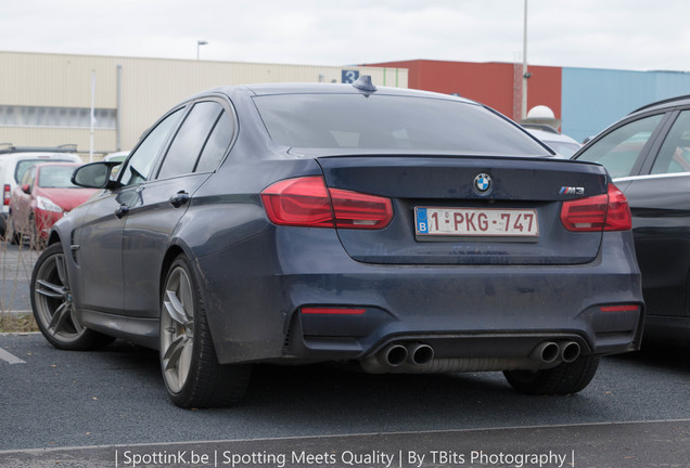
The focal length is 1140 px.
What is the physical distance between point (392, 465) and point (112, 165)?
3512 millimetres

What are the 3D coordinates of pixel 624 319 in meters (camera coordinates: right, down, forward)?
(1.18, 0.36, 4.82)

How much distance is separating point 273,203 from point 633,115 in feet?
11.4

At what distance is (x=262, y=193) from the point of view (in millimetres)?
4574

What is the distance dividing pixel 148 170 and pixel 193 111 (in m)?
0.50

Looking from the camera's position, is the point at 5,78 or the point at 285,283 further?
the point at 5,78

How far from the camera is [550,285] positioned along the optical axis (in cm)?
461

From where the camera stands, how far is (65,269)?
23.4ft

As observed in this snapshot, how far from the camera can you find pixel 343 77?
3666cm

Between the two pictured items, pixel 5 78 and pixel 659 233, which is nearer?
pixel 659 233

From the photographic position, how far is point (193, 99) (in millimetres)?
6129

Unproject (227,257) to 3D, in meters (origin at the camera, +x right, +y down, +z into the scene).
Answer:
(-0.49, 0.10, 4.70)

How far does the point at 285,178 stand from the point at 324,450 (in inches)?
42.4

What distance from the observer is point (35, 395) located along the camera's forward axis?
546 cm

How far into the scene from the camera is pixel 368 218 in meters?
4.44

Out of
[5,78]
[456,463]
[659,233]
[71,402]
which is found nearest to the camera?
[456,463]

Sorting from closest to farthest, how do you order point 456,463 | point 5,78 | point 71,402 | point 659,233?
point 456,463, point 71,402, point 659,233, point 5,78

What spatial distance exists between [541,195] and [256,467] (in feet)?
5.35

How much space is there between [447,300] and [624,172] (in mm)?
2847

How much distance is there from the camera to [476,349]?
15.0 feet

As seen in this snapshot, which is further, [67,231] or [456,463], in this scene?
[67,231]

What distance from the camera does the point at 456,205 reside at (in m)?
4.58

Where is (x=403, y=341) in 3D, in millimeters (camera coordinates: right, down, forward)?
(226, 421, 4438)
